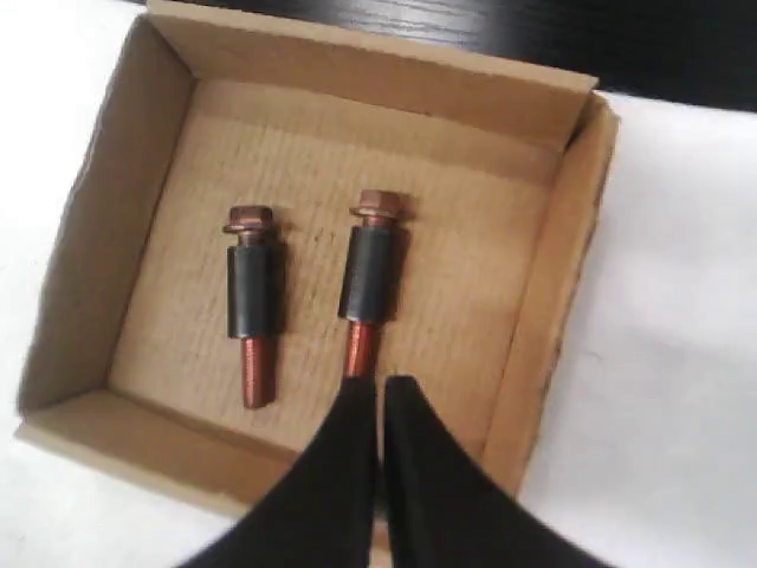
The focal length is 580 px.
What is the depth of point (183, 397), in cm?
23.3
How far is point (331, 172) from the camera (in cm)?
23.3
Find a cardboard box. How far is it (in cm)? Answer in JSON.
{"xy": [232, 107], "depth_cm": 24.4}
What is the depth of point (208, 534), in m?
0.228
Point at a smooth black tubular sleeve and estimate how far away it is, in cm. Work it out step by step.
Pixel: (369, 271)
Edge pixels: (362, 320), (376, 227)
Size in the image = √((376 - 362)² + (320 - 227)²) = 94 px
Actual size ≈ 3.5 cm
Distance from the camera = focal length · actual size / size in the image = 580 · 3.5 / 94 = 21.6 cm
